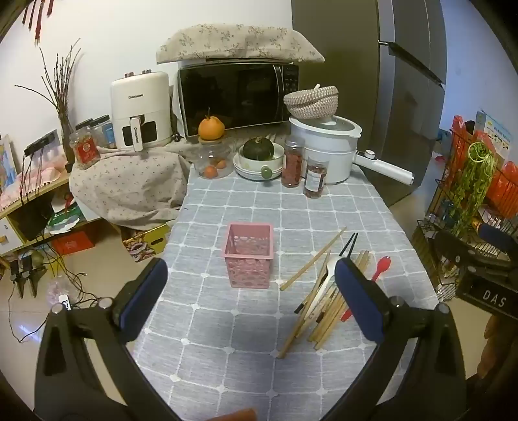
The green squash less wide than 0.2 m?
Yes
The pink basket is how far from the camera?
That's 0.299 m.
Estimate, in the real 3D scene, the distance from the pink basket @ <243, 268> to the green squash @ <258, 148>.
It's about 0.395 m.
